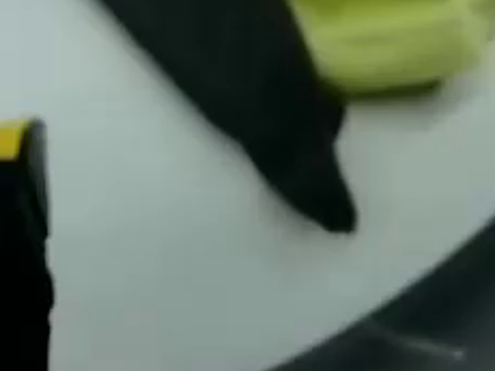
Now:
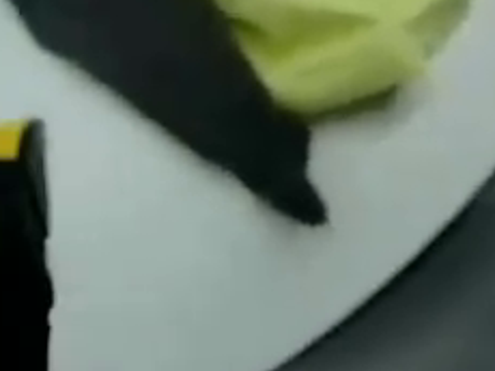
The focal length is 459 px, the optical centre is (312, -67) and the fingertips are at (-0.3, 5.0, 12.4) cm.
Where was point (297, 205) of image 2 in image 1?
[318, 193]
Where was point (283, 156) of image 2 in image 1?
[311, 133]
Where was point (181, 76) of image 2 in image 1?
[207, 15]
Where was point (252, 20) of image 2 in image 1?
out of view
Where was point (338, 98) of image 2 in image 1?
[387, 76]
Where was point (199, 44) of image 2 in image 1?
out of view
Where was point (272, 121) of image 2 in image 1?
[308, 89]
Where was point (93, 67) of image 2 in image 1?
out of view
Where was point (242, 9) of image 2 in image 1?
out of view
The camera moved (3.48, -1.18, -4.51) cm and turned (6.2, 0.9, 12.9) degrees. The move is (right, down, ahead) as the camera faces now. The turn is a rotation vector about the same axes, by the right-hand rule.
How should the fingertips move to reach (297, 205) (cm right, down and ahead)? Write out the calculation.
In image 1: (318, 193)
Lens distortion: too large to triangulate
Estimated depth ≈ 19.6 cm
Right of the camera ≈ -0.8 cm
Down from the camera ≈ 13.3 cm
From the fingertips = (right, down, depth) − fingertips = (-0.8, 13.3, 19.6) − (-0.3, 5.0, 12.4) = (-0.5, 8.3, 7.2) cm
If I closed now, would that point be between the fingertips? no
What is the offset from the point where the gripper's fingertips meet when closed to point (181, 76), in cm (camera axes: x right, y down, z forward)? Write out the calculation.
In image 1: (207, 15)
Lens distortion: too large to triangulate
Estimated depth ≈ 24.2 cm
Right of the camera ≈ -7.4 cm
Down from the camera ≈ 8.0 cm
From the fingertips = (right, down, depth) − fingertips = (-7.4, 8.0, 24.2) − (-0.3, 5.0, 12.4) = (-7.1, 3.0, 11.8) cm
If I closed now, would that point be between the fingertips? no
